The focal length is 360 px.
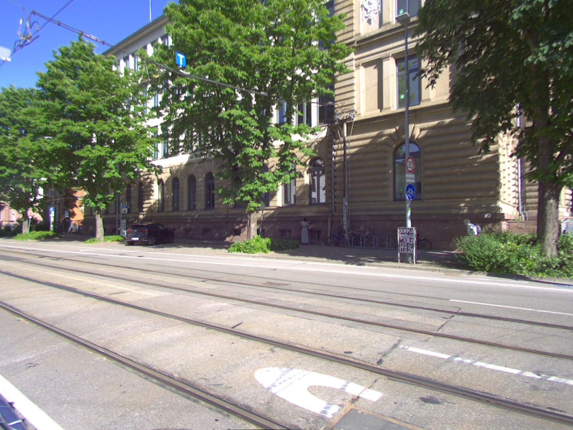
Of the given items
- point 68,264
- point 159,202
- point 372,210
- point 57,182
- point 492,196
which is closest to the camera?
point 68,264

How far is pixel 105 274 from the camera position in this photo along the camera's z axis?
10.7 metres

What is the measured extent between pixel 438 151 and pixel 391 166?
7.88 feet

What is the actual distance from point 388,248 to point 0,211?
64.8 meters

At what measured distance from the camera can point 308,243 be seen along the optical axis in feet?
72.2

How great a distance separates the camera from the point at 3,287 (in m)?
8.34

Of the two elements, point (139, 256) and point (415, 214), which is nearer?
point (139, 256)

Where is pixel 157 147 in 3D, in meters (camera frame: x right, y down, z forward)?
(-11.88, -6.04, 32.28)

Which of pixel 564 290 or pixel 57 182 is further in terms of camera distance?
pixel 57 182

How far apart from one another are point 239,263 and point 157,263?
10.4 feet

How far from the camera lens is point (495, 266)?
10915 millimetres

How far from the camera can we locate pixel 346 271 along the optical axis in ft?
37.4

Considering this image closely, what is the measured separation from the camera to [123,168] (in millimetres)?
30091

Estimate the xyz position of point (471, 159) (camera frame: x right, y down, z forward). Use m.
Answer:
(8.51, -2.47, 16.92)

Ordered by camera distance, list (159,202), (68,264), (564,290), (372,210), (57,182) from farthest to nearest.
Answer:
(57,182) → (159,202) → (372,210) → (68,264) → (564,290)

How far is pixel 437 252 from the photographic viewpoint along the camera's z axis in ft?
55.9

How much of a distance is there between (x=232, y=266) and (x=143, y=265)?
346cm

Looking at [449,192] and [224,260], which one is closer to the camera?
[224,260]

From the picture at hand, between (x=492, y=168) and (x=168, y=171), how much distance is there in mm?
24744

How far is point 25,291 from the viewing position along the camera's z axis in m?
7.69

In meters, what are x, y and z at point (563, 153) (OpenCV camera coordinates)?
(8.13, -1.75, 10.92)

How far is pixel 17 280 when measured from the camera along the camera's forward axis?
9.52 m

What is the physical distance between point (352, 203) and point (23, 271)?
15.6 metres
